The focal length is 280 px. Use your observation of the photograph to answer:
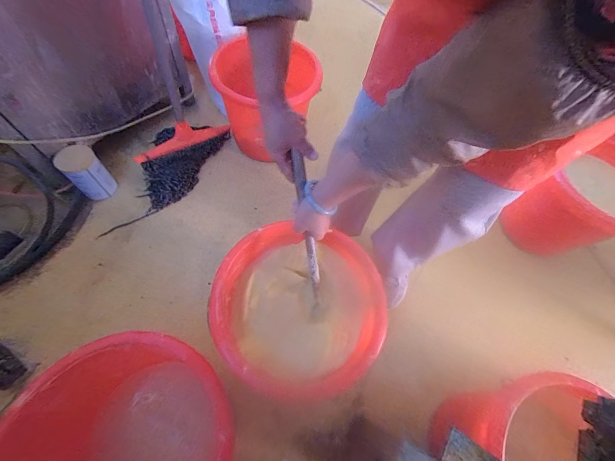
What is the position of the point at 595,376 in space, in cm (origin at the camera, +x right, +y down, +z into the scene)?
(81.3, 41.1, 78.6)

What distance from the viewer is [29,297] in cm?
78.0

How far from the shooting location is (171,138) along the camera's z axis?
2.997ft

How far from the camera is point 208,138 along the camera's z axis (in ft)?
3.192

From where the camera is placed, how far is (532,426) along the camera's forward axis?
62.4cm

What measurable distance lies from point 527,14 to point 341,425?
0.817m

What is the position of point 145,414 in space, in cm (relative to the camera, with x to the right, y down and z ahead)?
(-35.1, 40.0, 60.4)

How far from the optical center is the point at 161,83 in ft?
3.164

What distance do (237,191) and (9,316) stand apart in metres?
0.703

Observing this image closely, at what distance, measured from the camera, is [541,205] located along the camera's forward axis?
0.786 meters

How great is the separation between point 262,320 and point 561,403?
0.673 m

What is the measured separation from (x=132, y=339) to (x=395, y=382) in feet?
2.155

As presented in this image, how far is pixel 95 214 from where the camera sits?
0.891 m

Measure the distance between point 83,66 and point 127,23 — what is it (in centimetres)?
17.6

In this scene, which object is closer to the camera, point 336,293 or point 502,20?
point 502,20

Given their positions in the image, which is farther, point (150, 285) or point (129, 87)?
point (129, 87)

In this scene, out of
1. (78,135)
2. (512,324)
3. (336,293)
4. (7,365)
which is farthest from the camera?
(512,324)

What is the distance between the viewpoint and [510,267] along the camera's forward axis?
1.095 meters

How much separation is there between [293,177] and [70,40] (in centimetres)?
79.1

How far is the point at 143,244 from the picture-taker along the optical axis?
0.845m

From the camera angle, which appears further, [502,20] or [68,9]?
[68,9]

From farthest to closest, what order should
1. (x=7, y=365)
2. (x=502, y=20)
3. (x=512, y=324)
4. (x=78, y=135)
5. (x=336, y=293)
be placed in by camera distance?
(x=512, y=324), (x=78, y=135), (x=7, y=365), (x=336, y=293), (x=502, y=20)

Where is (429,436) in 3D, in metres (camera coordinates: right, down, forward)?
(0.301, 0.508, 0.686)
